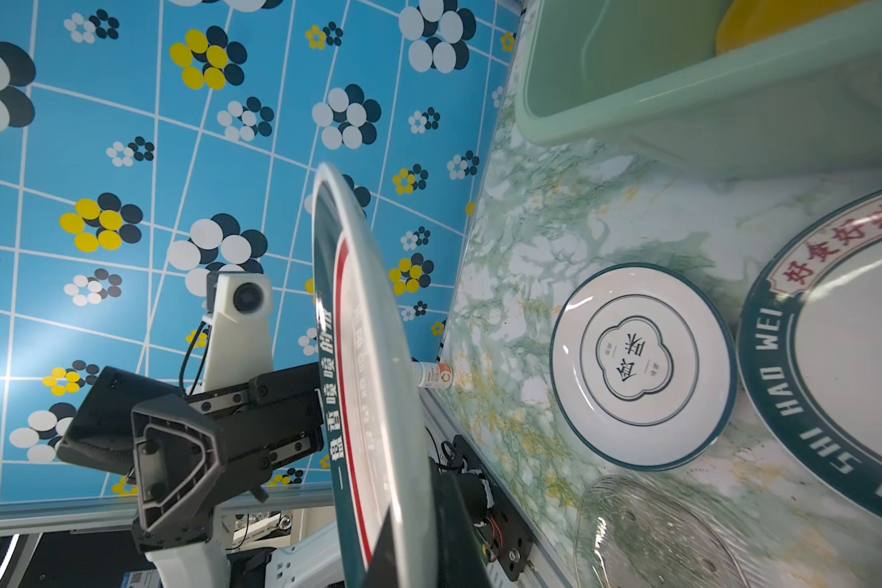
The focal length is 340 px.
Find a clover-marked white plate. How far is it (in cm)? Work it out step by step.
Pixel: (642, 341)
Edges: (552, 380), (732, 353)
Size in the image = sqrt((732 - 552)^2 + (380 - 353)^2) = 182 px
Physical size: about 17.2 cm
Depth = focal length * physical size / size in the image = 340 * 17.2 / 182 = 32.1 cm
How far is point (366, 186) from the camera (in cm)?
64.7
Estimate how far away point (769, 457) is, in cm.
24.3
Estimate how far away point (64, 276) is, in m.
0.52
